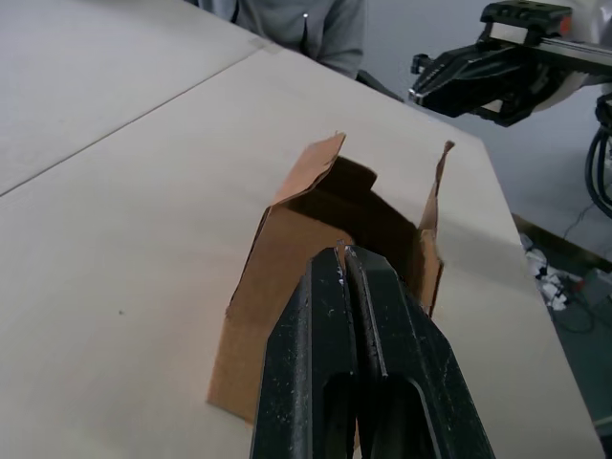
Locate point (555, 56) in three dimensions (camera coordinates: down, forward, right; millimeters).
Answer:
(-86, 185, 124)

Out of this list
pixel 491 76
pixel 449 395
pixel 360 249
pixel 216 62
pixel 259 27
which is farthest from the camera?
pixel 259 27

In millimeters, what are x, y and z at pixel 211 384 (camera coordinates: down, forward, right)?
(66, 159, -40)

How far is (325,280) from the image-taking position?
2.90 inches

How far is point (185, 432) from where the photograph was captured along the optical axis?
0.15 meters

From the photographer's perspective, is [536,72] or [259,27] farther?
[259,27]

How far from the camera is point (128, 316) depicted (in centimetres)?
18.1

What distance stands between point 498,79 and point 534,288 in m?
0.22

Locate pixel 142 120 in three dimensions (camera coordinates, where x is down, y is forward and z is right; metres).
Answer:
(-0.091, 0.311, -0.137)

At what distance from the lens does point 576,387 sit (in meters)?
0.26

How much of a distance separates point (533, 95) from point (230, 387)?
220 millimetres

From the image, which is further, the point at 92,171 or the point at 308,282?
the point at 92,171

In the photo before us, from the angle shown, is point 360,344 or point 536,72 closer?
point 360,344

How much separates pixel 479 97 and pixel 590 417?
217 millimetres

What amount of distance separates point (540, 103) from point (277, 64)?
16.16 inches

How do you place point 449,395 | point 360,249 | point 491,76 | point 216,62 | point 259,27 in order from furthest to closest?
1. point 259,27
2. point 216,62
3. point 491,76
4. point 360,249
5. point 449,395

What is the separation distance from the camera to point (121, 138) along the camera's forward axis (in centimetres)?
28.4

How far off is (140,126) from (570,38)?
296 mm

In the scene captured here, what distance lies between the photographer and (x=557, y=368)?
26.3 cm

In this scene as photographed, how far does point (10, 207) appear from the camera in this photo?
20.6 centimetres

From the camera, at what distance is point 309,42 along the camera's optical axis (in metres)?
0.96

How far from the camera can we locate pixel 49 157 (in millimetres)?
244

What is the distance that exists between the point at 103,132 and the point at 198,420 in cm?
22.7
